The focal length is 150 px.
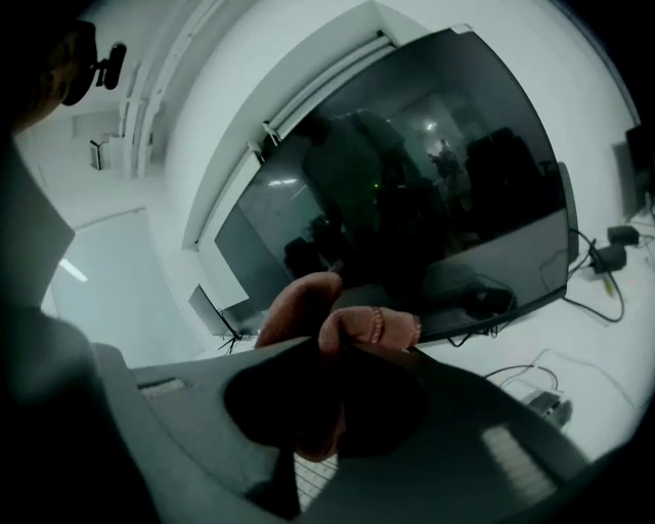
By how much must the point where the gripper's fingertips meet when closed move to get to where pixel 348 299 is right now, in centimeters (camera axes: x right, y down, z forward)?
(3.9, 0.8, 13.0)

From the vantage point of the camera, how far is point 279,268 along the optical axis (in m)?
0.279

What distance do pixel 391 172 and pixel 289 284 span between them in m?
0.242

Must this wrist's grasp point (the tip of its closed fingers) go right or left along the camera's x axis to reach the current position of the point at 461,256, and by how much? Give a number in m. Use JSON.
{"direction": "right", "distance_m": 0.158}

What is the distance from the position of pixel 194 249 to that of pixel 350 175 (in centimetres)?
185.0

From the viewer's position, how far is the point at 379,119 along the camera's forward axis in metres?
0.125

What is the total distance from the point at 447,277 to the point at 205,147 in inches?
46.24

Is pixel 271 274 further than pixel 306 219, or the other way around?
pixel 271 274

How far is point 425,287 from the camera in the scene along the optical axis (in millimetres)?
177

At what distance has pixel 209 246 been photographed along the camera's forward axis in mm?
1194

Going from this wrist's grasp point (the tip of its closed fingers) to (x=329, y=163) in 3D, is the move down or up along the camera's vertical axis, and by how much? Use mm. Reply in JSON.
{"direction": "up", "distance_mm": 170}

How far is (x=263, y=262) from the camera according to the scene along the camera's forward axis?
295mm

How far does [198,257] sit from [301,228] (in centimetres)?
173.1

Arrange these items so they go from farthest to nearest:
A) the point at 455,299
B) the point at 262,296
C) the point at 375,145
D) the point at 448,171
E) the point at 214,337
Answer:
the point at 214,337
the point at 262,296
the point at 455,299
the point at 375,145
the point at 448,171

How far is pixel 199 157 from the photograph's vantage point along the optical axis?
2.223ft

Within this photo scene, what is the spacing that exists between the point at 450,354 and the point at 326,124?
0.446 m

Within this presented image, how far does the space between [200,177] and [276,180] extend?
0.952 metres

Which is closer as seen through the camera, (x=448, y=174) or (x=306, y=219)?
(x=448, y=174)

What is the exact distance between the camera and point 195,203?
2.815ft

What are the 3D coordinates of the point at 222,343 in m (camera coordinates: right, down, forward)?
(-0.894, 0.707, 1.076)

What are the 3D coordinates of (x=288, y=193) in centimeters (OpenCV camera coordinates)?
(-5.7, -9.6, 21.0)

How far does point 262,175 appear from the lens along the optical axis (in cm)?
21.6

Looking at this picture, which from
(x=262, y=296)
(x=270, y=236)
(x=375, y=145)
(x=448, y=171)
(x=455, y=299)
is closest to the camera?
(x=448, y=171)

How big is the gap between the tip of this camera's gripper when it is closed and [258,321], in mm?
819

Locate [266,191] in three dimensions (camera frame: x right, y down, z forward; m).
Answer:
(-0.097, -0.109, 0.225)

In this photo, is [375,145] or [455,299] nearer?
[375,145]

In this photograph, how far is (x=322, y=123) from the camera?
0.150 m
